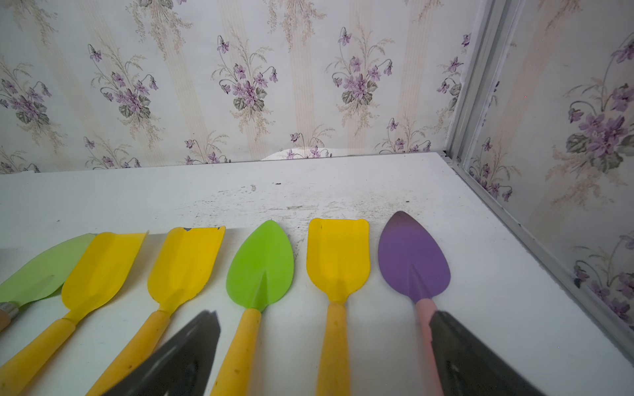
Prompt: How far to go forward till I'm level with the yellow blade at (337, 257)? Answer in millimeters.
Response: 137 millimeters ahead.

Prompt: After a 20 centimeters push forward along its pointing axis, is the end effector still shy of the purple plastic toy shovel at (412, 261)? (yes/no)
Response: no

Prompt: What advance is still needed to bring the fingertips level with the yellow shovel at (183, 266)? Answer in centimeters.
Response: 13.1 centimeters along the approach axis.

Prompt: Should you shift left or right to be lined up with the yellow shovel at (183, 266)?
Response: Left, that's it.

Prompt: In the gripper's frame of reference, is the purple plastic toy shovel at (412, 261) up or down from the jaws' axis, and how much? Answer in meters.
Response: It's 0.088 meters down in the gripper's frame.

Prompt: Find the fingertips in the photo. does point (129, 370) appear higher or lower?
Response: Point (129, 370) is lower in the photo.

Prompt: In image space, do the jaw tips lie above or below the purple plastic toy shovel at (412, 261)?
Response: In the photo, the jaw tips are below the purple plastic toy shovel at (412, 261).

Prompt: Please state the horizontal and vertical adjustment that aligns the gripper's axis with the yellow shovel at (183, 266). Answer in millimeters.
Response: It's 154 millimeters left and 92 millimeters down in the gripper's frame.

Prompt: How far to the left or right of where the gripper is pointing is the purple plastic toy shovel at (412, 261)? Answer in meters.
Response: Looks like 0.109 meters right.

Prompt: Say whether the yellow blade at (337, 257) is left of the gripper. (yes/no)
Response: no

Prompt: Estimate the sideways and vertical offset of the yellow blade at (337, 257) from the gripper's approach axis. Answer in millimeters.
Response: To line the gripper up with the yellow blade at (337, 257) in its own frame, it should move 23 millimeters right and 84 millimeters down.

